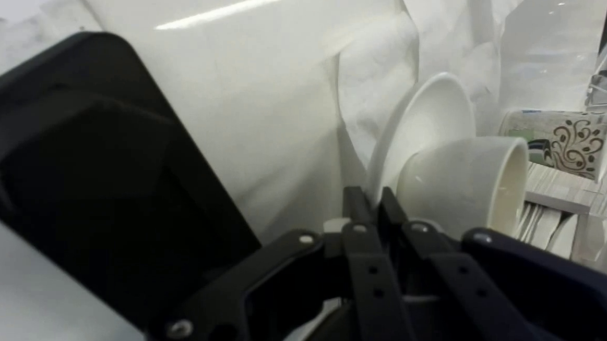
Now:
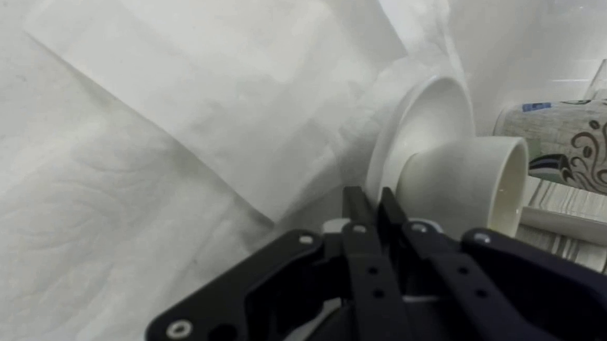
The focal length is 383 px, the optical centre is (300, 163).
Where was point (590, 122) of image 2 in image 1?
[566, 121]
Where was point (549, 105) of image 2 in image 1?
[540, 111]
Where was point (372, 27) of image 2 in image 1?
[480, 21]
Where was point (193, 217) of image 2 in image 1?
[404, 84]
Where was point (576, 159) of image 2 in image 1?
[555, 143]
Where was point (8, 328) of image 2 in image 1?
[350, 96]
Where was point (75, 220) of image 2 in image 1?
[380, 58]
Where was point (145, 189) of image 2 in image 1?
[398, 57]
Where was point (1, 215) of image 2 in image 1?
[367, 41]
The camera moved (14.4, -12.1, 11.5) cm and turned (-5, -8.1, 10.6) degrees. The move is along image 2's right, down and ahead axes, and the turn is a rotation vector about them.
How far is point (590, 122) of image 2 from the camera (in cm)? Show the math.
Match in image 1: (566, 121)
Lens distortion: small
With the camera's turn undone = (566, 121) rotated by (5, 8.1, -10.6) degrees = (644, 19)
Shift in y = 19 - 122 = -103 px
Pixels from centre = 19 - 163 = -144 px
Depth = (focal length * move down - pixels from centre * move ahead) / shift = (383 * (-12.1) - (-144) * 11.5) / (-103) = (-4634.3 - (-1656)) / (-103) = -2978.3 / (-103) = 28.9 cm
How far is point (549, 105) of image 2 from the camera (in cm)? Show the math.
Match in image 1: (540, 111)
Lens distortion: small
With the camera's turn undone = (540, 111) rotated by (5, 8.1, -10.6) degrees = (610, 14)
Shift in y = 14 - 105 = -91 px
Pixels from centre = 14 - 163 = -149 px
Depth = (focal length * move down - pixels from centre * move ahead) / shift = (383 * (-12.1) - (-149) * 11.5) / (-91) = (-4634.3 - (-1713.5)) / (-91) = -2920.8 / (-91) = 32.1 cm
